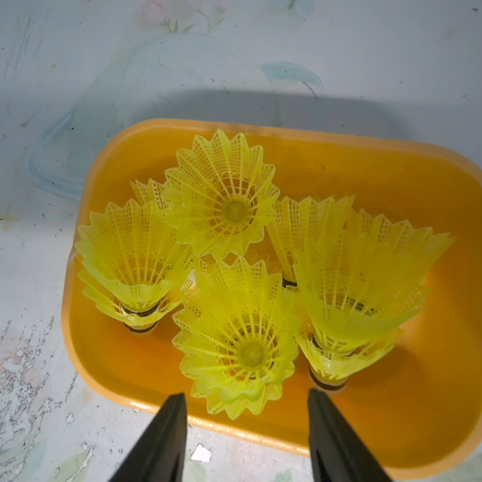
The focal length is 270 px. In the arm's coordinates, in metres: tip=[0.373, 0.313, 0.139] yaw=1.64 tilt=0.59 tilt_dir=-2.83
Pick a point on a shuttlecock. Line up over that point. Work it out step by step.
Shuttlecock: at (221, 195)
Spot straight below the gripper: (256, 359)
Offset right in the picture ~ -0.023 m
Offset up in the picture ~ 0.090 m
Picture right, in the arm's axes = (cos(yaw), sin(yaw)) = (cos(1.64), sin(1.64)) = (-0.069, 0.998)
Picture up, in the arm's axes = (-sin(yaw), cos(yaw)) = (-0.998, -0.069)
Move = offset right * picture right + offset up * picture up = -0.023 * (-0.069, 0.998) + 0.090 * (-0.998, -0.069) = (-0.088, -0.029) m
Goal = tip + move = (0.373, 0.313) + (-0.088, -0.029) = (0.285, 0.284) m
Distance to move = sqrt((-0.088)**2 + (-0.029)**2) = 0.093 m
Already lined up (within 0.02 m)? 0.093 >= 0.02, so no
